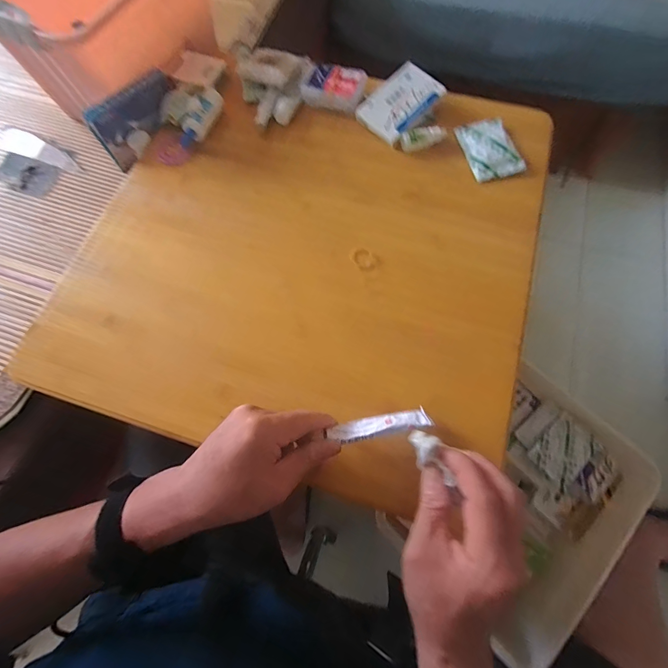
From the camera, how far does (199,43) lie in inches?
23.88

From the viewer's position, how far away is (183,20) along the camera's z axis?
1.775ft

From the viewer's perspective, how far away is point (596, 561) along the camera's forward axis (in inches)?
18.27

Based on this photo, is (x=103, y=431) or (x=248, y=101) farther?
(x=248, y=101)

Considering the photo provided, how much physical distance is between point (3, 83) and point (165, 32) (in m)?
0.389

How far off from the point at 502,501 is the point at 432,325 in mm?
197

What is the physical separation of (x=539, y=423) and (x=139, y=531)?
0.542 metres

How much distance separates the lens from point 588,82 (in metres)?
0.943

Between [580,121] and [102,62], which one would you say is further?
[580,121]

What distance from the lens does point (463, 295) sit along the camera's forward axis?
408 millimetres

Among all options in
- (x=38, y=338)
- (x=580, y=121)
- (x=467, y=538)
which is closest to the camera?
(x=467, y=538)

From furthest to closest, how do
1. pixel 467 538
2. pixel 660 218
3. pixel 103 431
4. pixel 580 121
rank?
pixel 580 121 > pixel 660 218 > pixel 103 431 > pixel 467 538

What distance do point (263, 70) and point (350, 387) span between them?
477mm

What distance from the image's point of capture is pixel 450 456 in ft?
0.932

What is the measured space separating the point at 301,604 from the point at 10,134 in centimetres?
85.2

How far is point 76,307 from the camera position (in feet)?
1.417

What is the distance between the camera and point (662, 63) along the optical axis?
839 mm

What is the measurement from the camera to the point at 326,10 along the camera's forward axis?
0.943 meters

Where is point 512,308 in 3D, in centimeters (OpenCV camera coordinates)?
(20.6, -2.9, 39.8)

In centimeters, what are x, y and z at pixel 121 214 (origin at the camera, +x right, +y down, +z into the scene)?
(-29.5, -16.7, 48.9)

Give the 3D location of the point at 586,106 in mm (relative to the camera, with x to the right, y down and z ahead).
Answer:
(799, -722, 1087)

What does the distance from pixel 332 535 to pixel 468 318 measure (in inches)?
25.46

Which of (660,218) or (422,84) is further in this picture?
(660,218)
